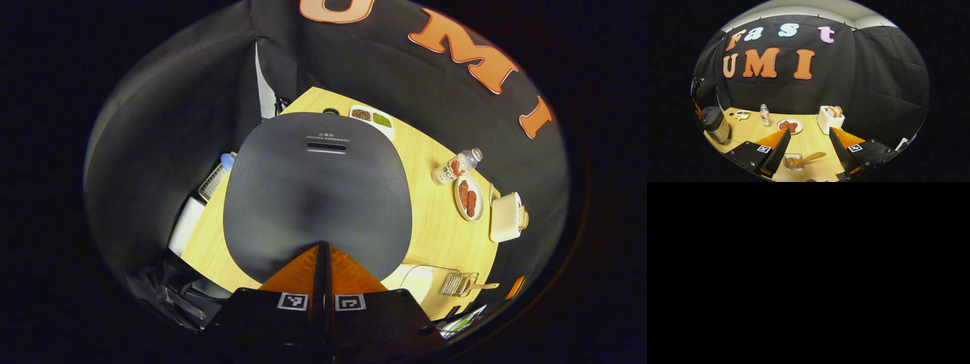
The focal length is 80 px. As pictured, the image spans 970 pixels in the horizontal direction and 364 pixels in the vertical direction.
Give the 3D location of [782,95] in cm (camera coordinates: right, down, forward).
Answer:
(-24.8, 2.5, 72.9)

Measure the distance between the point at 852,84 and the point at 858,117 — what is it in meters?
0.421

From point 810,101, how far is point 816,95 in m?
0.083

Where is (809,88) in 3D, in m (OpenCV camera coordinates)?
(0.002, -0.043, 0.759)

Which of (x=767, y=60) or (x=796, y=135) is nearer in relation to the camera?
(x=796, y=135)

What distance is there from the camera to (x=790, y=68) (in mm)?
668

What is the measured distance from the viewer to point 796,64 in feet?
2.185

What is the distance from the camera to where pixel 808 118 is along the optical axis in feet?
2.287

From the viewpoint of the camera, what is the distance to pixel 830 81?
773 mm

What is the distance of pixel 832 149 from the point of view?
0.335 m

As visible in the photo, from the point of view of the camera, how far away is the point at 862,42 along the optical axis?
58.2cm

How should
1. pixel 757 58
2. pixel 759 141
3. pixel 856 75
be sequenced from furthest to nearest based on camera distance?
pixel 856 75, pixel 757 58, pixel 759 141

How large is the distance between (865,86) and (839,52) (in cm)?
45.4

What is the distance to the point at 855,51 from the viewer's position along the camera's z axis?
0.716 m

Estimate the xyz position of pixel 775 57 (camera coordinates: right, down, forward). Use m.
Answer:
(-0.298, -0.345, 0.609)

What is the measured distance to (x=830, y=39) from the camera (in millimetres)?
636

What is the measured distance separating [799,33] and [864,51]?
27.00 inches

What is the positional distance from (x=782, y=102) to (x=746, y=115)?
39.9cm

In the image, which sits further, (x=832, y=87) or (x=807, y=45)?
(x=832, y=87)

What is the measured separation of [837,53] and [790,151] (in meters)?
0.966

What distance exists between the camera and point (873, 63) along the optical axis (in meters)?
0.514

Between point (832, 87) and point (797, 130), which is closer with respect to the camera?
point (797, 130)

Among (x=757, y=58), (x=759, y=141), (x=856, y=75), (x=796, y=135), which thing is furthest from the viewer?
(x=856, y=75)
